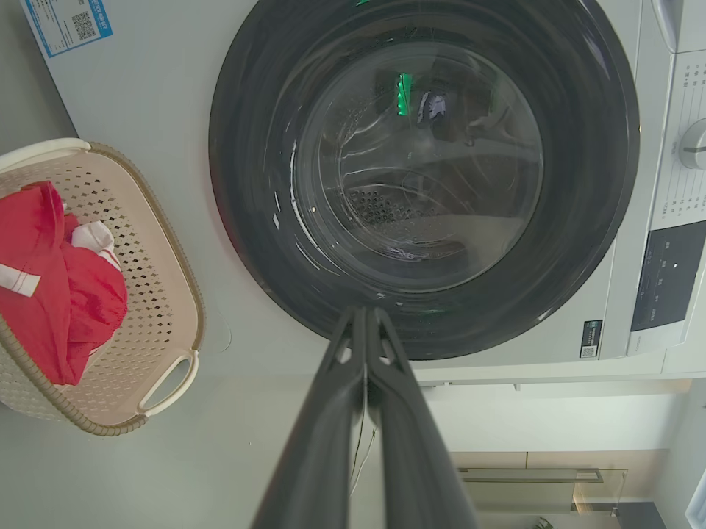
the spot at pixel column 215, row 183 z distance from camera	433mm
the spot at pixel column 623, row 106 range from camera	319mm
depth reading for the spot at pixel column 599, row 66	309mm
distance to the spot at pixel column 350, row 71 minus distance to the spot at pixel column 550, row 35	79mm
distance from camera to the spot at pixel column 515, row 51	338mm
distance between the spot at pixel column 550, row 35 and the spot at pixel column 215, row 183	373mm
the spot at pixel column 599, row 66 ↔ the spot at pixel column 350, row 71 distance	239mm
